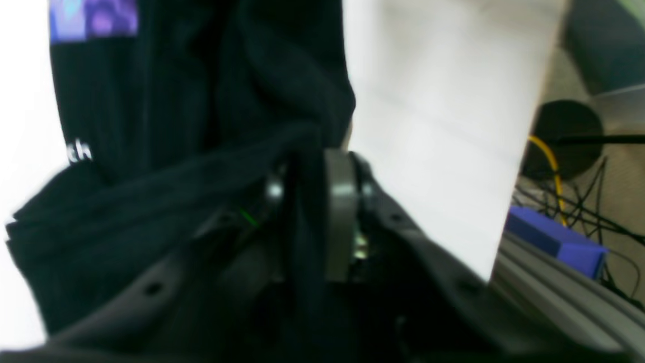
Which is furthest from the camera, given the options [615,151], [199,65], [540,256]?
[615,151]

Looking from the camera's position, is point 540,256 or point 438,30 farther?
point 540,256

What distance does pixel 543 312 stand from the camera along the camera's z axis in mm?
183

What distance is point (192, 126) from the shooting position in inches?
5.45

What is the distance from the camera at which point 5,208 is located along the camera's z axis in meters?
0.181

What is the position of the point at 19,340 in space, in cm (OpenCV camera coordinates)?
(-20.7, 10.9, 19.8)

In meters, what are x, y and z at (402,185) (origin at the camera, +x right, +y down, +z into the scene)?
(0.043, 0.002, 0.164)

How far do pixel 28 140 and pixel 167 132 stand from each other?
0.354 feet

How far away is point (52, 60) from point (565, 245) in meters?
0.390

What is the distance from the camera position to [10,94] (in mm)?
170

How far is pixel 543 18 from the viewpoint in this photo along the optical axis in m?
0.148

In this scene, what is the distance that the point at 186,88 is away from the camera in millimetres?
137

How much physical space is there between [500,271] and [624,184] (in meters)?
0.890

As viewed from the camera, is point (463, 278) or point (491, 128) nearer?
point (463, 278)

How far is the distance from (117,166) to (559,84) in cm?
101.0

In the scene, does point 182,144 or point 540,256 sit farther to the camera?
point 540,256

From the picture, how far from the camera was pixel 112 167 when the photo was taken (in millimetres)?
147

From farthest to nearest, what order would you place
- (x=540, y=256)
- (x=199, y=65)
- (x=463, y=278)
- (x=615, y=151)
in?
(x=615, y=151) → (x=540, y=256) → (x=199, y=65) → (x=463, y=278)

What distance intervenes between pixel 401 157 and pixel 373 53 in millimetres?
55

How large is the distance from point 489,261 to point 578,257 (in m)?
0.167

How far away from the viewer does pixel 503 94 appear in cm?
15.4

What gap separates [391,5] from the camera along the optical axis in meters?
0.154

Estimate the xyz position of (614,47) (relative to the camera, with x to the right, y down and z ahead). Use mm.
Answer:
(693, -317, 727)
